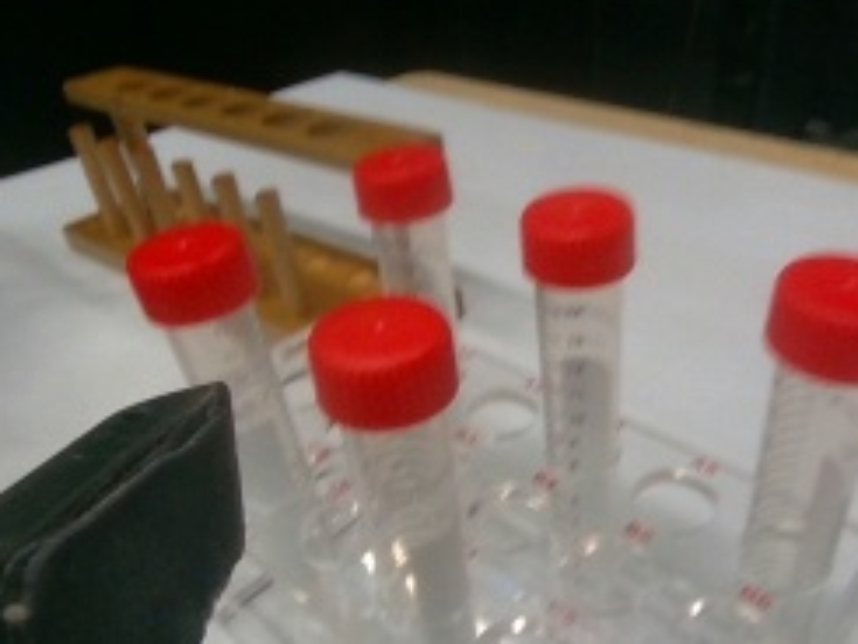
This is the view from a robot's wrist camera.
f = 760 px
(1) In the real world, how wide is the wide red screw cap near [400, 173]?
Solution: 18mm
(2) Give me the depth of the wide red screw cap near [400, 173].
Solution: 157mm
